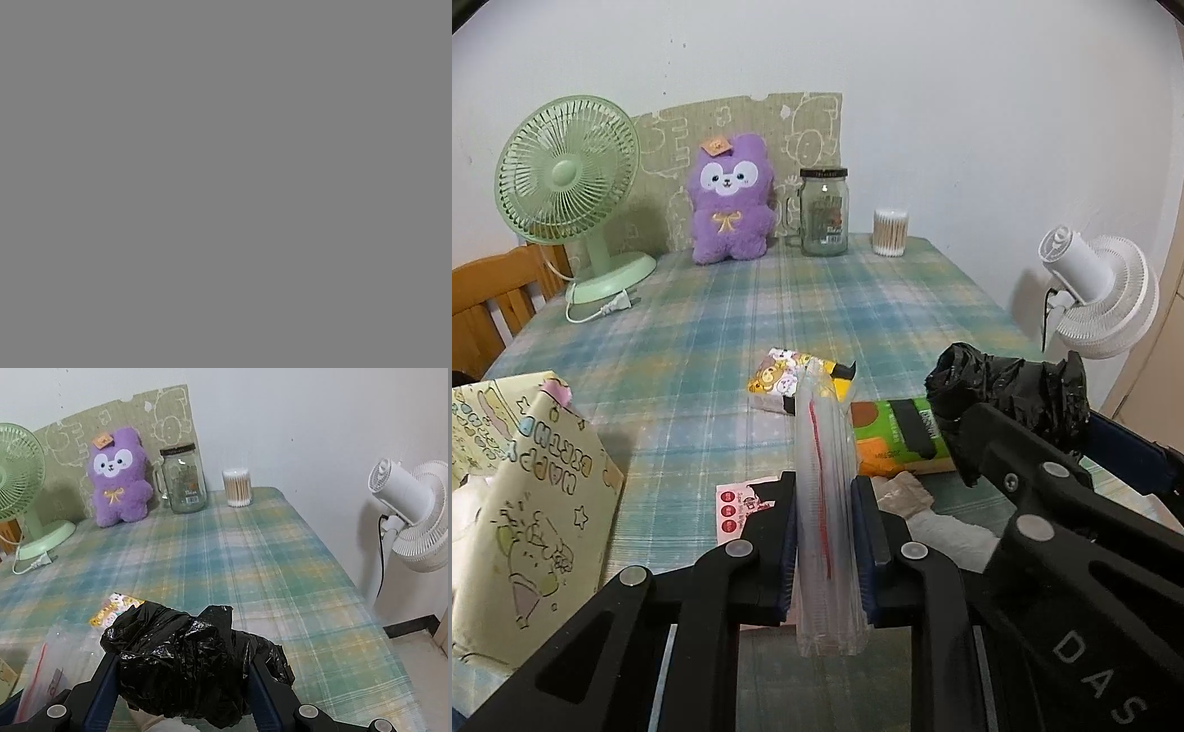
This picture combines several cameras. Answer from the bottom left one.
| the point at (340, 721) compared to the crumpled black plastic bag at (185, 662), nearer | the crumpled black plastic bag at (185, 662) |
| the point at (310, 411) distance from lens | 57.4 cm |
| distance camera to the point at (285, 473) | 64.8 cm |
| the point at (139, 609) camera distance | 13.0 cm |
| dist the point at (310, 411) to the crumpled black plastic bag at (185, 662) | 65.9 cm |
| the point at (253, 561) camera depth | 35.8 cm |
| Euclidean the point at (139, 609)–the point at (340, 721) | 16.7 cm |
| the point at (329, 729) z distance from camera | 6.2 cm |
